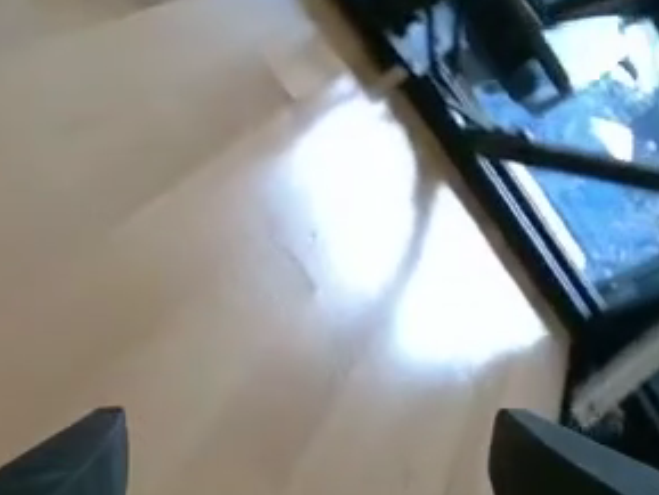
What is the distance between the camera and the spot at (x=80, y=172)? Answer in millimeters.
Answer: The camera is 333 mm from the spot at (x=80, y=172).
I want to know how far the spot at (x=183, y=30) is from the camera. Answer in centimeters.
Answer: 46.4 cm.
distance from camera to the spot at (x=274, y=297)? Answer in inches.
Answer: 15.8 in.
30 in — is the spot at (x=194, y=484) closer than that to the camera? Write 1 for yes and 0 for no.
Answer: 1
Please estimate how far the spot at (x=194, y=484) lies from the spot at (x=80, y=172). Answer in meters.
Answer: approx 0.151 m
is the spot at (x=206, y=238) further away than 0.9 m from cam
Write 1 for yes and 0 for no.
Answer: 0
